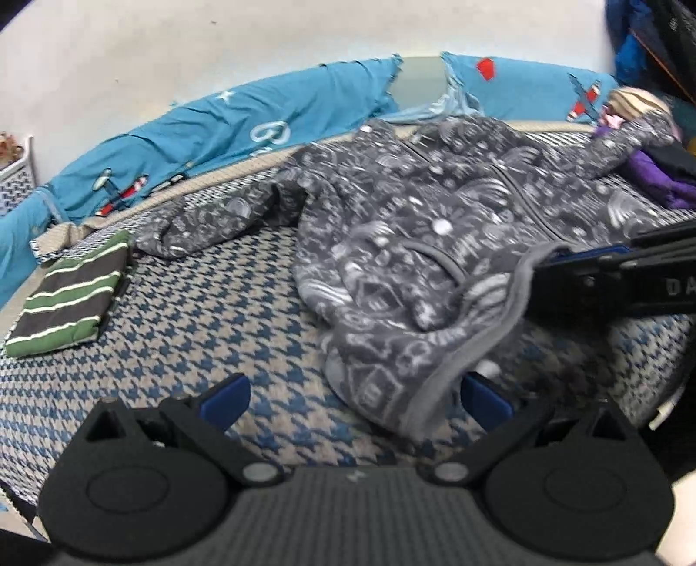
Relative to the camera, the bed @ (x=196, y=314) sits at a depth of 279 mm.
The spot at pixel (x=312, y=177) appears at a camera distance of 335 mm.
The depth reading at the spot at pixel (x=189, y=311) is 284 mm.
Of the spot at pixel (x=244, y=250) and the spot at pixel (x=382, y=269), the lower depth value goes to the spot at pixel (x=382, y=269).
